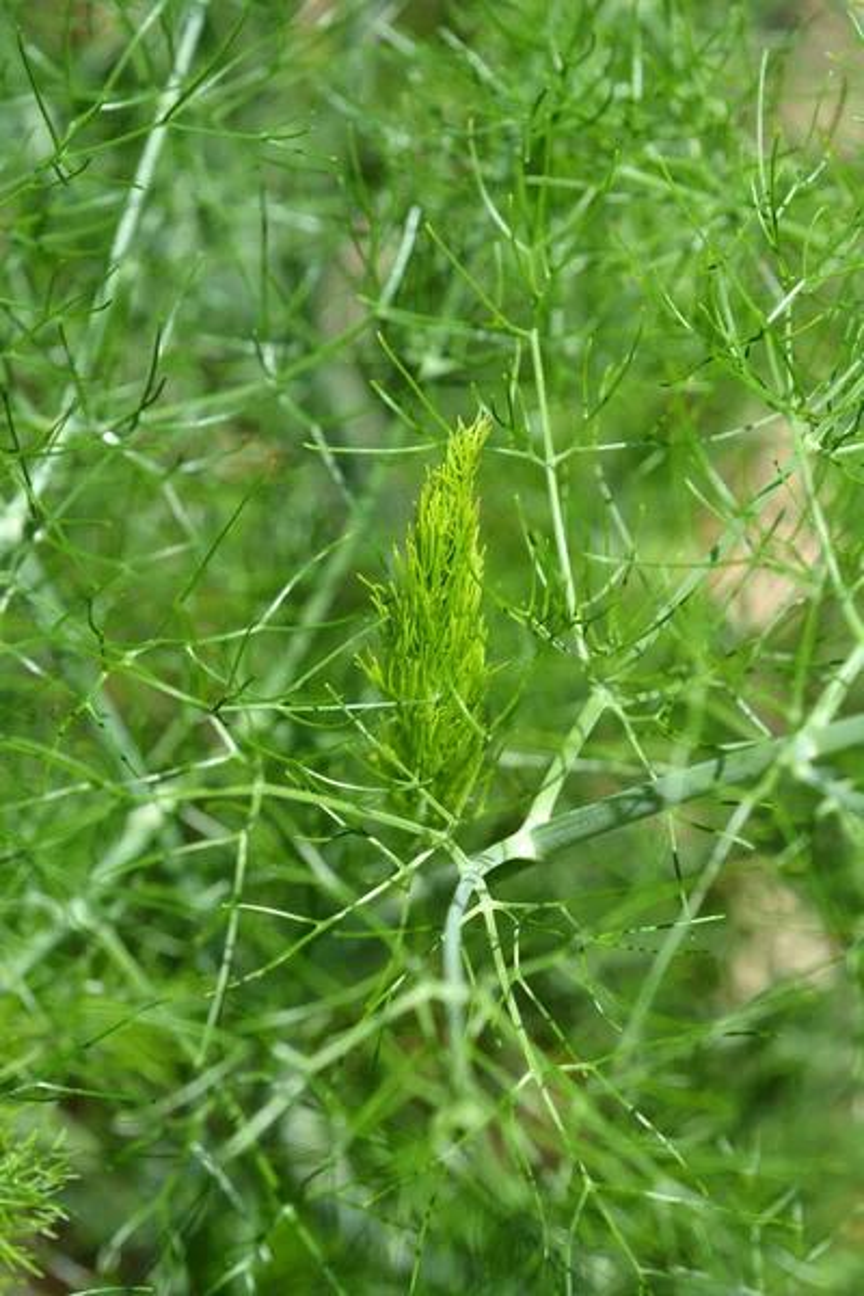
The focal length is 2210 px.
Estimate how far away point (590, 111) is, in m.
0.457
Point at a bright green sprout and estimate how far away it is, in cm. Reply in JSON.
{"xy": [437, 640], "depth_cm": 34.5}
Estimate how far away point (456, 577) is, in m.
0.337
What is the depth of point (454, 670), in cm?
34.8
